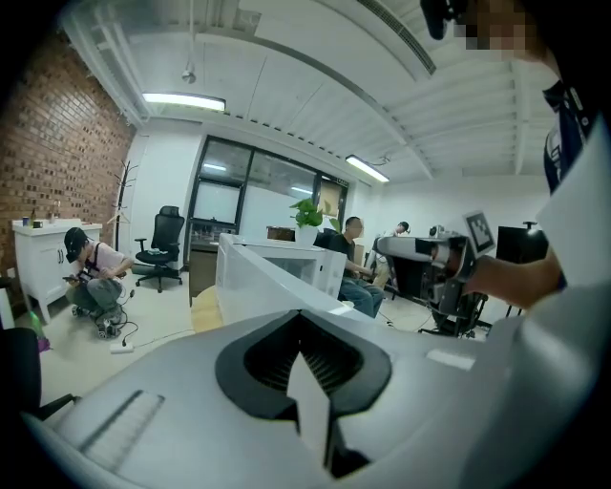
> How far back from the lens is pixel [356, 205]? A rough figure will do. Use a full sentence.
Pixel [356, 205] has a depth from the camera of 3.5 m.
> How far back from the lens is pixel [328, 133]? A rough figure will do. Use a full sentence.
Pixel [328, 133] has a depth from the camera of 2.2 m.
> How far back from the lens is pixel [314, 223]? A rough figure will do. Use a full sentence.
Pixel [314, 223] has a depth from the camera of 0.6 m.
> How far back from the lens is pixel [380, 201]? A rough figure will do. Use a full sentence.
Pixel [380, 201] has a depth from the camera of 3.5 m.
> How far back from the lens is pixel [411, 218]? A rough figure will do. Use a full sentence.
Pixel [411, 218] has a depth from the camera of 2.8 m.
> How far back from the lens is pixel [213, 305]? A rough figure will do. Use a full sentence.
Pixel [213, 305] has a depth from the camera of 0.5 m.
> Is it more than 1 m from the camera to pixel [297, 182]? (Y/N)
Y
